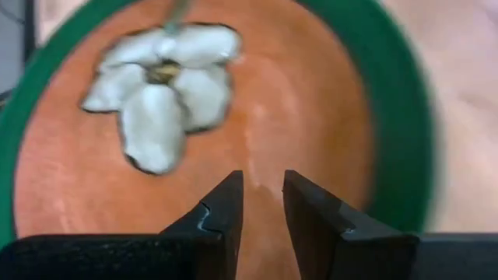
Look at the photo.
**Gust hitting the green plate seen at <359, 20> on its outward-facing side: would it move left or right in the photo?**
left

**Would nudging the camera leftward bring the brown glazed plate seen at <329, 116> closer to the middle of the view?**
no

**Pushing it toward the image centre, which direction does the white flower seen at <161, 82> go: left or right?**
right

